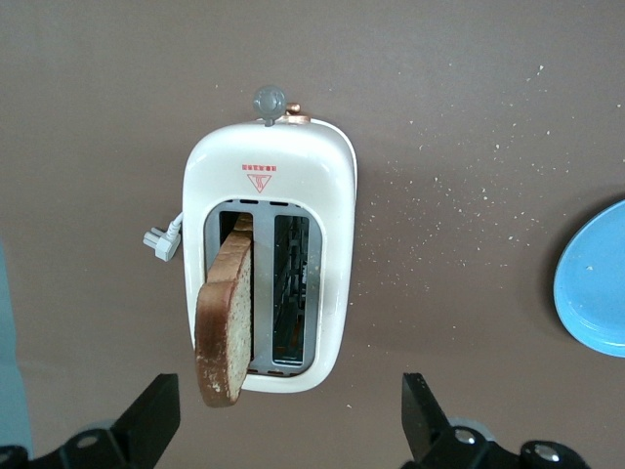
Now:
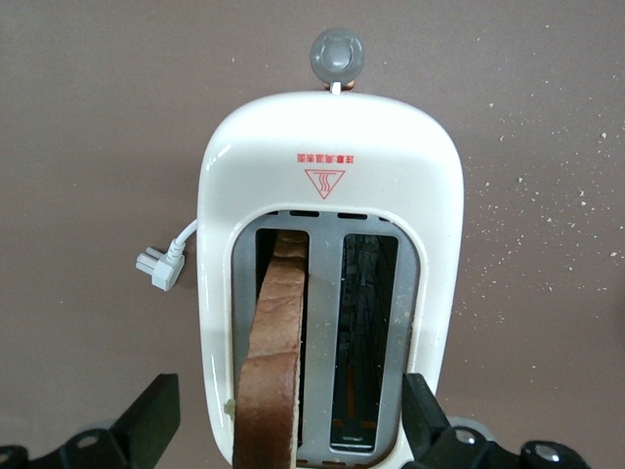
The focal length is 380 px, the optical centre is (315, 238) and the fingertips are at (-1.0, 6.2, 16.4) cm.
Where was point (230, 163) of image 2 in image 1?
[201, 169]
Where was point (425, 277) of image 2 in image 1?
[325, 243]
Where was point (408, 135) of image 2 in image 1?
[310, 153]
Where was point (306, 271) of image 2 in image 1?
[252, 238]
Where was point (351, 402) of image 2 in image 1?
[294, 340]
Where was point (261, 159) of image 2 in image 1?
[220, 167]
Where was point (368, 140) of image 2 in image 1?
[285, 156]
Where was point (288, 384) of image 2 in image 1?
[226, 295]
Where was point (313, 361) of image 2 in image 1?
[259, 299]
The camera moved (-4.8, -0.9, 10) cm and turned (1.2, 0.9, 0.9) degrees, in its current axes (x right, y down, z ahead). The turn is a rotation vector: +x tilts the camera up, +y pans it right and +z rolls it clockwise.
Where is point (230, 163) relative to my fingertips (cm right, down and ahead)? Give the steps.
Same point in image 1: (201, 169)
Lens distortion: small
Without the rotation = (201, 169) rotated by (-1.2, -0.9, -0.9) degrees = (194, 179)
Parallax in x = 194 - 230 = -36 px
Pixels from centre = 194 - 315 = -121 px
Depth = (focal length * move right - pixels from centre * move ahead) / parallax = (380 * (-4.8) - (-121) * 10) / (-36) = (-1824 - (-1210)) / (-36) = -614 / (-36) = 17.1 cm
Right of the camera = (x - centre x) * depth / focal length = (230 - 315) * 17.1 / 380 = -3.8 cm
Down from the camera = (y - centre y) * depth / focal length = (163 - 238) * 17.1 / 380 = -3.4 cm
From the fingertips = (right, down, depth) - fingertips = (-3.8, -3.4, 17.1) - (-1.0, 6.2, 16.4) = (-2.8, -9.6, 0.7) cm
Would the fingertips close on that exact spot? no
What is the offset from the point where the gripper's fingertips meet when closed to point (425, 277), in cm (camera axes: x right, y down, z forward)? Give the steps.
Same point in image 1: (325, 243)
Lens distortion: small
Without the rotation = (325, 243) rotated by (-1.2, -0.9, -0.9) degrees = (319, 251)
Parallax in x = 319 - 425 = -106 px
Pixels from centre = 319 - 315 = 4 px
Depth = (focal length * move right - pixels from centre * move ahead) / parallax = (380 * (-4.8) - 4 * 10) / (-106) = (-1824 - 40) / (-106) = -1864 / (-106) = 17.6 cm
Right of the camera = (x - centre x) * depth / focal length = (425 - 315) * 17.6 / 380 = 5.1 cm
Down from the camera = (y - centre y) * depth / focal length = (277 - 238) * 17.6 / 380 = 1.8 cm
From the fingertips = (right, down, depth) - fingertips = (5.1, 1.8, 17.6) - (-1.0, 6.2, 16.4) = (6.1, -4.4, 1.2) cm
Would the fingertips close on that exact spot? no
